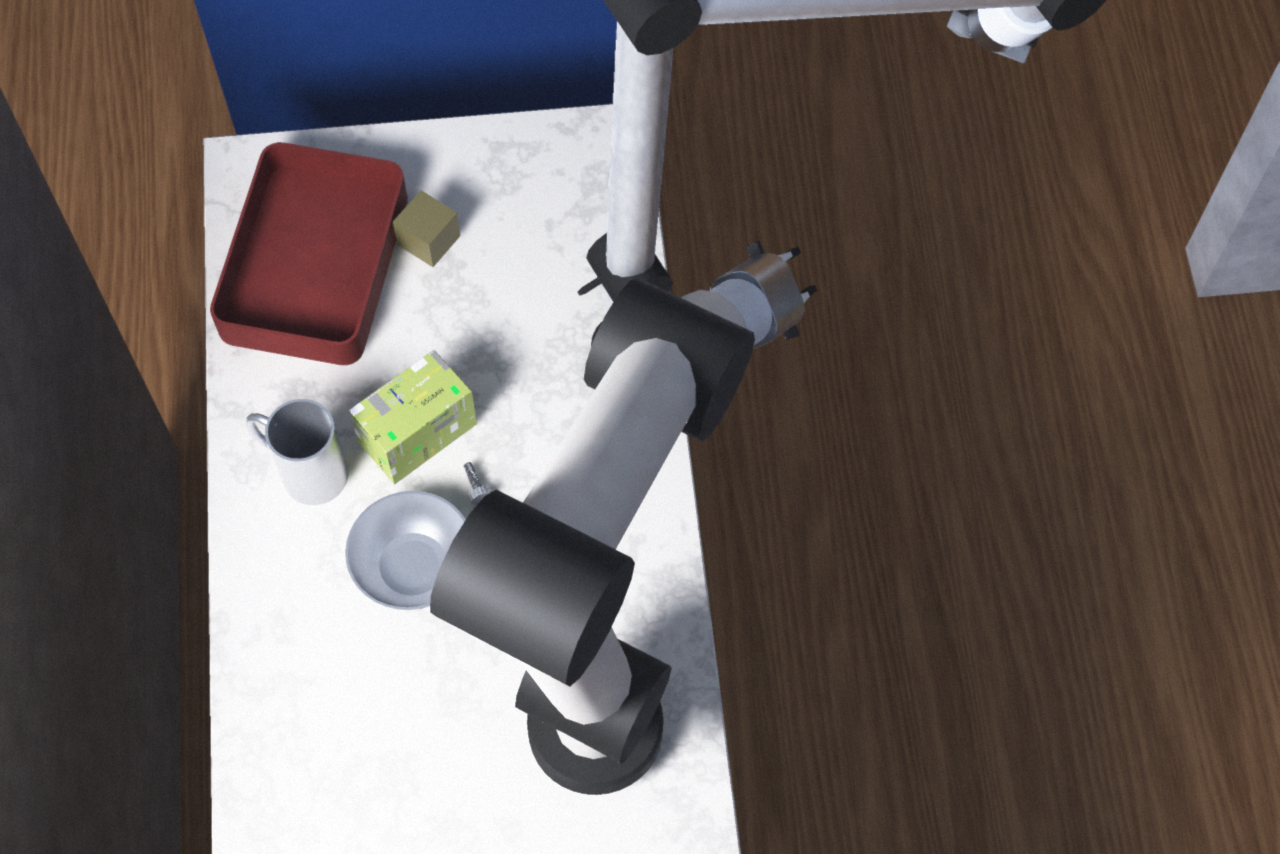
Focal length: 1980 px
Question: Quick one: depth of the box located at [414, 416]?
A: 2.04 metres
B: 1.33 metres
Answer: A: 2.04 metres

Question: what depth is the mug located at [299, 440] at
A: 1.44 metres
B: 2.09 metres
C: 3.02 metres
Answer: B: 2.09 metres

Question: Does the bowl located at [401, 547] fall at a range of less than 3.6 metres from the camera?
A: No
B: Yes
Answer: B: Yes

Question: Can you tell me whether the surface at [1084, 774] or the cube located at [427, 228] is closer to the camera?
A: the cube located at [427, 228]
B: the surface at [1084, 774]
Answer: A: the cube located at [427, 228]

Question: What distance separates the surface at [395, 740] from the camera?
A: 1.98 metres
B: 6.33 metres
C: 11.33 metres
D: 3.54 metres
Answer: A: 1.98 metres

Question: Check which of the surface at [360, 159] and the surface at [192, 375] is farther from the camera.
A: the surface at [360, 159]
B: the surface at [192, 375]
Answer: B: the surface at [192, 375]

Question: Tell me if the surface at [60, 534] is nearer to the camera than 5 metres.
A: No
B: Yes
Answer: B: Yes

